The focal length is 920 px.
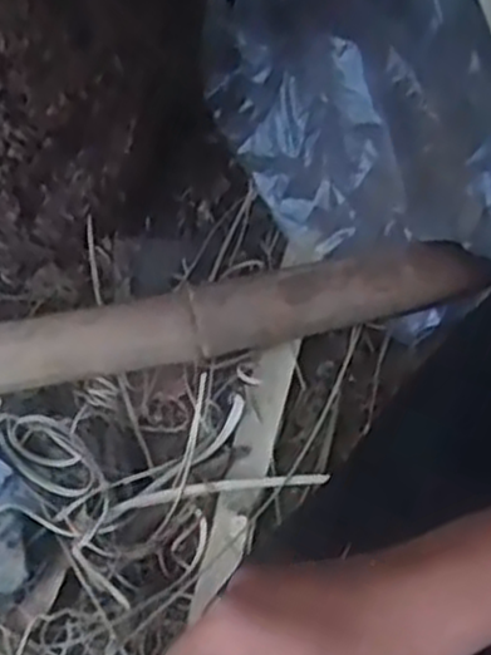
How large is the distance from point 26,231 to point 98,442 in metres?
0.138

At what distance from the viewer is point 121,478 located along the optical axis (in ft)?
1.848

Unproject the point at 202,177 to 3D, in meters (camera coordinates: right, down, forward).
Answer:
(-0.029, -0.103, 0.649)

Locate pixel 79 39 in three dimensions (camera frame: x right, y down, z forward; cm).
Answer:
(-8.1, -14.1, 47.0)

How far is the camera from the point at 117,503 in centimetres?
56.4

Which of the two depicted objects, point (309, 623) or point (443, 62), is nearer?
point (309, 623)

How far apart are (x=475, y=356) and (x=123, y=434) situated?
24.5 cm

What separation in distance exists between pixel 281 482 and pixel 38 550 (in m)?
0.155

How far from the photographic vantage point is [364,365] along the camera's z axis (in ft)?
1.977

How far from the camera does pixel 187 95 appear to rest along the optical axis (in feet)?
1.970

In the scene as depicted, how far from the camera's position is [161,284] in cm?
61.9

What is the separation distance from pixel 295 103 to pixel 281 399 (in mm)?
185

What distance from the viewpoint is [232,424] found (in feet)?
1.907

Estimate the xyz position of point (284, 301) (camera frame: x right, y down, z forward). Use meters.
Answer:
(0.024, -0.015, 0.561)

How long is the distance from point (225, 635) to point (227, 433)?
246mm

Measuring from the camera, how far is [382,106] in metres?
0.595

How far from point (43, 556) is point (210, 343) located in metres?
0.166

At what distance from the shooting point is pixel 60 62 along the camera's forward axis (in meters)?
0.473

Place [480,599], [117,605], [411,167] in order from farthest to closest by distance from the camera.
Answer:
1. [411,167]
2. [117,605]
3. [480,599]

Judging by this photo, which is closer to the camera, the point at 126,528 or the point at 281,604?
the point at 281,604

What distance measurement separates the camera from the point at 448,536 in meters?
0.346

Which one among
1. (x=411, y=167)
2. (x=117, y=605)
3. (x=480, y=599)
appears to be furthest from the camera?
(x=411, y=167)
